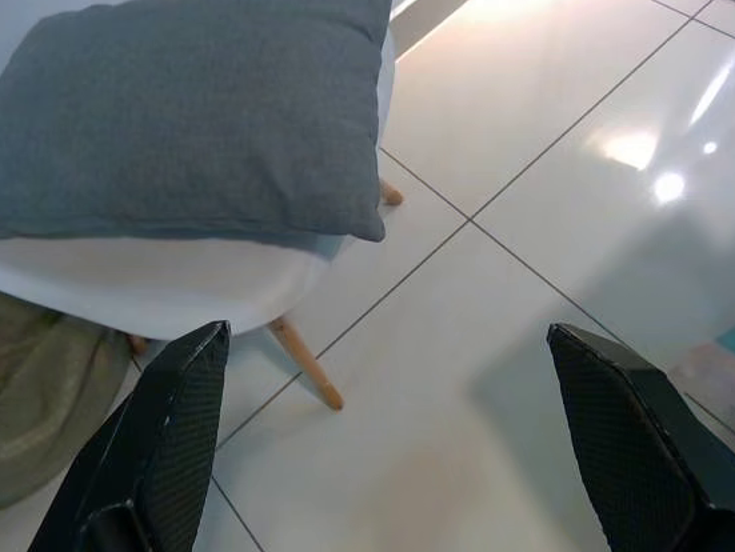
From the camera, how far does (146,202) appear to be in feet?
1.392

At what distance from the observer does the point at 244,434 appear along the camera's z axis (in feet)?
2.709

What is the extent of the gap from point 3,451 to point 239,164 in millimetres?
577

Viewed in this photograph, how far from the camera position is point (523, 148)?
929 millimetres

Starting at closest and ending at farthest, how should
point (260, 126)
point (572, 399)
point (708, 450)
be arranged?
point (708, 450), point (572, 399), point (260, 126)

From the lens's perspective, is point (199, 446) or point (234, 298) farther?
point (234, 298)

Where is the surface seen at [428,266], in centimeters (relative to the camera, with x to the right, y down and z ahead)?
(9.8, -1.6, 88.3)

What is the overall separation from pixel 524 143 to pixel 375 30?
552 mm

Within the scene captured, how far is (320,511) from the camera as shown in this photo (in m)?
0.786

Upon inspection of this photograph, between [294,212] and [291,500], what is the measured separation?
0.550 m

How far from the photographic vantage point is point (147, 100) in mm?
408

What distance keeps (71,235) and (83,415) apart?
426 mm

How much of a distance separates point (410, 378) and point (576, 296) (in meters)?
0.279

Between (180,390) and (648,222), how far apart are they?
91.1cm

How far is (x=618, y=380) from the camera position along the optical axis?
0.086 meters

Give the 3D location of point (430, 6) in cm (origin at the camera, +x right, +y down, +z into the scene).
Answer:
(12.4, -54.1, 108.3)

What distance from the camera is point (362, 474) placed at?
79.0cm

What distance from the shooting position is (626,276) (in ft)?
2.722

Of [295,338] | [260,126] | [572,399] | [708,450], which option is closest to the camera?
[708,450]

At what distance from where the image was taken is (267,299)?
1.495 feet

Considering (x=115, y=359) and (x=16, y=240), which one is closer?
(x=16, y=240)

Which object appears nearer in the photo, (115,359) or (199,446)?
(199,446)

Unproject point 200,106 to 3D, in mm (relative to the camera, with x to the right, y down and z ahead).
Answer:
(-124, -126, 395)
